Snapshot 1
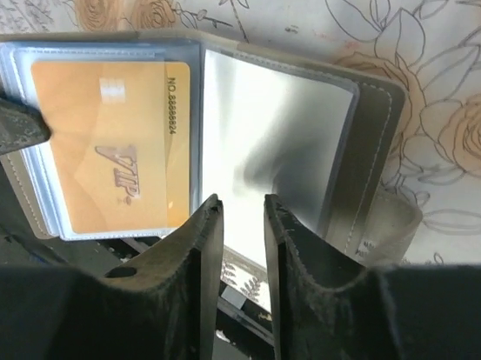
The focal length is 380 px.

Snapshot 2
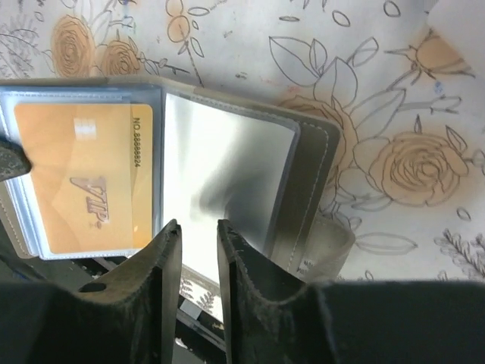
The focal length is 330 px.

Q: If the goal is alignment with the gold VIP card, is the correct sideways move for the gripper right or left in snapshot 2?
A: Left
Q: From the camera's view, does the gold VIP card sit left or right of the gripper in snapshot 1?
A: Left
